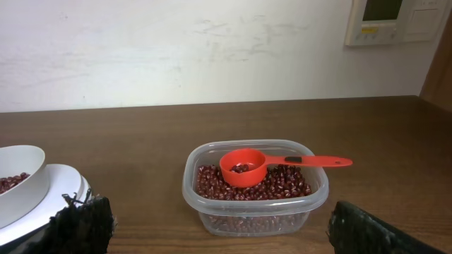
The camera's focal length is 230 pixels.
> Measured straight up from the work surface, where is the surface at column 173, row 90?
The surface at column 173, row 90 is 3.9 centimeters above the work surface.
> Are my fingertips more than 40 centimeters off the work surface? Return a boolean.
false
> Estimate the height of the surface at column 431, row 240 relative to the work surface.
The surface at column 431, row 240 is 0.0 centimeters above the work surface.
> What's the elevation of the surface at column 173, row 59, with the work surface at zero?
Measured up from the work surface, the surface at column 173, row 59 is at 12.2 centimeters.
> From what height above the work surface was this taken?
The lens's height over the work surface is 24.9 centimeters.
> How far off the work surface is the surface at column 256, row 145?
The surface at column 256, row 145 is 7.1 centimeters above the work surface.
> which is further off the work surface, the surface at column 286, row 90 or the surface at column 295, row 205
The one that's higher is the surface at column 295, row 205.
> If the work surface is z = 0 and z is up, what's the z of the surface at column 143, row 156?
Measured up from the work surface, the surface at column 143, row 156 is at 0.0 centimeters.
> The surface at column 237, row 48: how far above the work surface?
Relative to the work surface, the height of the surface at column 237, row 48 is 14.1 centimeters.
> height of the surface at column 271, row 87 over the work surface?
Relative to the work surface, the height of the surface at column 271, row 87 is 3.8 centimeters.
